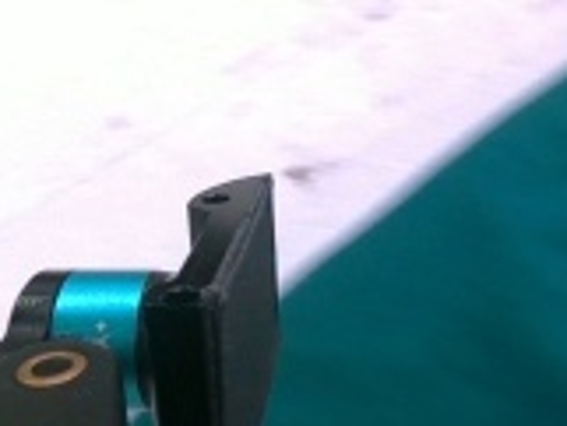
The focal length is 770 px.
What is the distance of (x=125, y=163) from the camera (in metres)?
0.22

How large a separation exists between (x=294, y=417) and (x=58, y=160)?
0.345ft

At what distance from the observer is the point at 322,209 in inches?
8.30

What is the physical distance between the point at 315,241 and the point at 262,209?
104mm

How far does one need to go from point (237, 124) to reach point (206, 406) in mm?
156

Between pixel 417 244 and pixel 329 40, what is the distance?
0.09 m

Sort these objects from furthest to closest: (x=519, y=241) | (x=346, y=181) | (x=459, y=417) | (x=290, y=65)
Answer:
(x=290, y=65), (x=346, y=181), (x=519, y=241), (x=459, y=417)

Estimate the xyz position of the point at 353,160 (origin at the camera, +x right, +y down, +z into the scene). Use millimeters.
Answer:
(21, -15, 221)

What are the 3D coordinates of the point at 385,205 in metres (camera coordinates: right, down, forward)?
(0.029, -0.002, 0.211)

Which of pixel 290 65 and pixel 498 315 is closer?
pixel 498 315

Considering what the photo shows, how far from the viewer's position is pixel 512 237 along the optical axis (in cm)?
19.4

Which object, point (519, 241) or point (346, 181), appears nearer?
point (519, 241)

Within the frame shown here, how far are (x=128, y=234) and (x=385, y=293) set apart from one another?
0.07 metres

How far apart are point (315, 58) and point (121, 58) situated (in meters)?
0.06

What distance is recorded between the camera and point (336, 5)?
26.5cm

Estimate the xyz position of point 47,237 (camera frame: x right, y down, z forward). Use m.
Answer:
(-0.061, 0.007, 0.208)

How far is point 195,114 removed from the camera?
0.769ft

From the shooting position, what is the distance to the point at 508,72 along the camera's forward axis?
0.24 metres

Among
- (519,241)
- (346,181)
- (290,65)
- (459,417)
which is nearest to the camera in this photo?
(459,417)

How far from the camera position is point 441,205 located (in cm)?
20.3

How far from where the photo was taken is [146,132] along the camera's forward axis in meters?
0.23

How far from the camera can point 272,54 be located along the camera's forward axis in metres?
0.25
